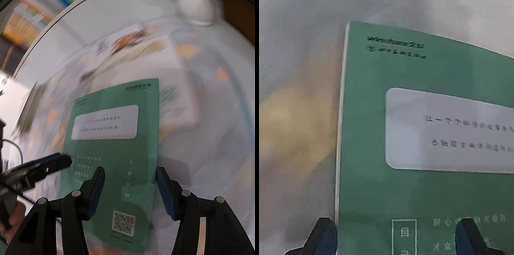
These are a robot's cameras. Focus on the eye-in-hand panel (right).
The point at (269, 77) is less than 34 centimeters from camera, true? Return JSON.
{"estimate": true}
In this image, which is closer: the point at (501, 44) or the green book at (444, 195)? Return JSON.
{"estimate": "green book at (444, 195)"}
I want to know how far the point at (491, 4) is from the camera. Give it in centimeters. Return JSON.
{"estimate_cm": 22.9}
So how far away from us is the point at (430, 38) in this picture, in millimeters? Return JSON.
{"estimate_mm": 185}
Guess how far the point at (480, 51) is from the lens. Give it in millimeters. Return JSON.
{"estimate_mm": 198}
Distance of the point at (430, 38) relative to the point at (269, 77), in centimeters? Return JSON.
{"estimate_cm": 10.7}
